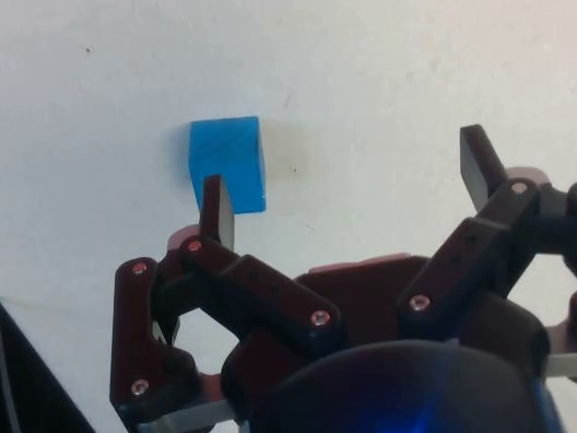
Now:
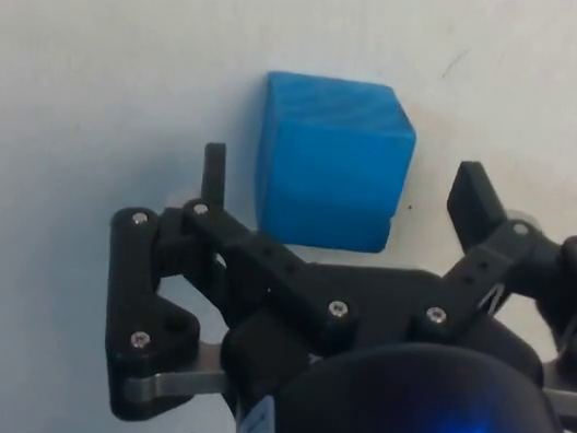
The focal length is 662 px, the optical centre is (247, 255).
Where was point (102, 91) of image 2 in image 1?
[110, 146]
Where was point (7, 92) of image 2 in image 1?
[64, 156]
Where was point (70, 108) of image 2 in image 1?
[97, 157]
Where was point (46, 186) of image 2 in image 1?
[96, 194]
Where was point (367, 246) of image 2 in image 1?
[255, 209]
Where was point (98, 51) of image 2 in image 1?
[102, 130]
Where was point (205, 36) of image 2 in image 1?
[153, 112]
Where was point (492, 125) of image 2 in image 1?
[323, 121]
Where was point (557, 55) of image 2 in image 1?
[345, 82]
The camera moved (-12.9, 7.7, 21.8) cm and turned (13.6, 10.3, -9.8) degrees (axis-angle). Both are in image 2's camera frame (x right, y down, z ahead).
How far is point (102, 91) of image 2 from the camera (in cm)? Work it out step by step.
In image 1: (110, 146)
Lens distortion: small
Without the rotation = (110, 146) rotated by (-13.6, -10.3, 9.8) degrees = (-9, 269)
Disparity in y = 269 - 91 = 178 px
Pixels from centre = 269 - 255 = 14 px
Depth = (focal length * move down - pixels from centre * move ahead) / disparity = (662 * 7.7 - 14 * 21.8) / 178 = (5097.4 - 305.2) / 178 = 4792.2 / 178 = 26.9 cm
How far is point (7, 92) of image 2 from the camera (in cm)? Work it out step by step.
In image 1: (64, 156)
Lens distortion: small
Without the rotation = (64, 156) rotated by (-13.6, -10.3, 9.8) degrees = (-61, 270)
Disparity in y = 270 - 92 = 178 px
Pixels from centre = 270 - 255 = 15 px
Depth = (focal length * move down - pixels from centre * move ahead) / disparity = (662 * 7.7 - 15 * 21.8) / 178 = (5097.4 - 327) / 178 = 4770.4 / 178 = 26.8 cm
